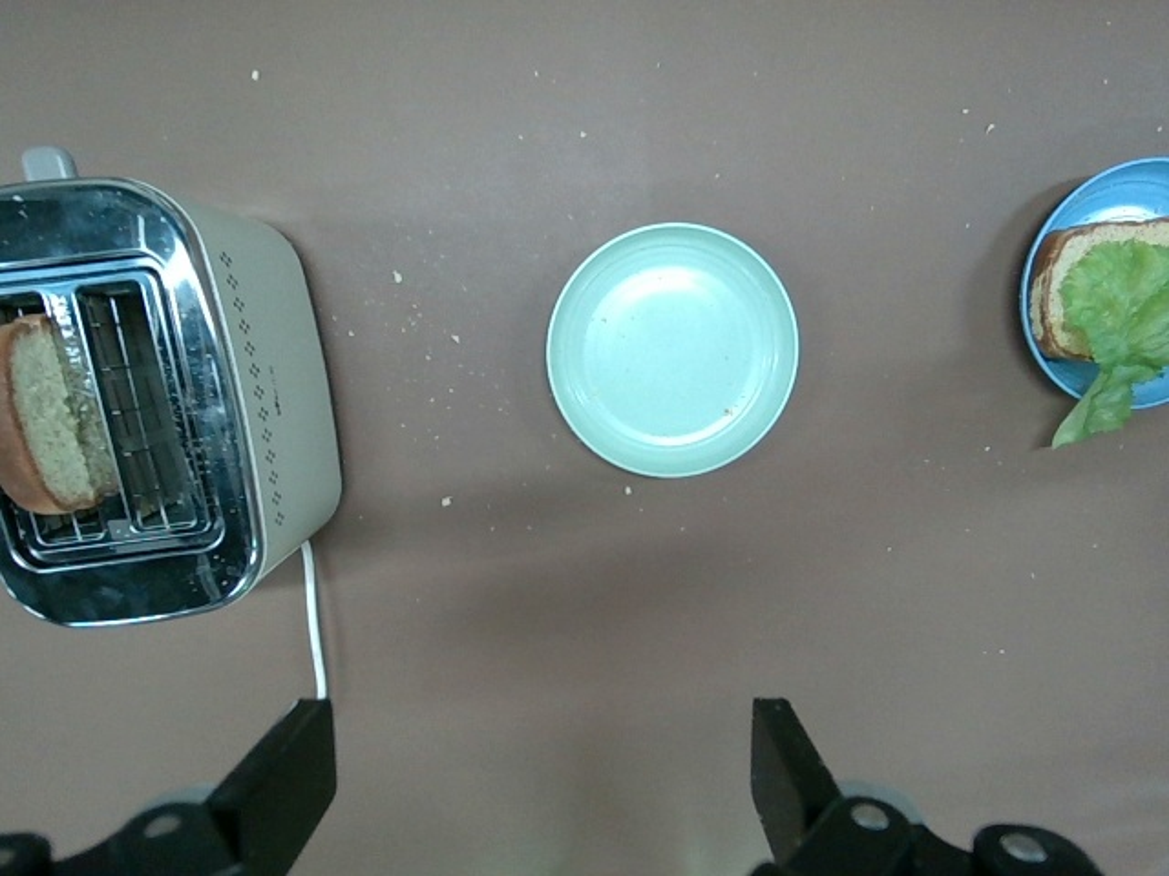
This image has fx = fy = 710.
> Before I pick it up, is the pale green plate at <673, 349> wider than 40 centimeters? Write 1 for yes and 0 for no.
0
> please estimate depth for the pale green plate at <673, 349>
No need to be exact.
57 centimeters.
> From where this photo was taken, how far away is the blue plate at <1126, 181>? No need to be exact.
56 centimeters.
> The toaster at <256, 400> is how far from the camera? No need to be exact.
42 centimeters.
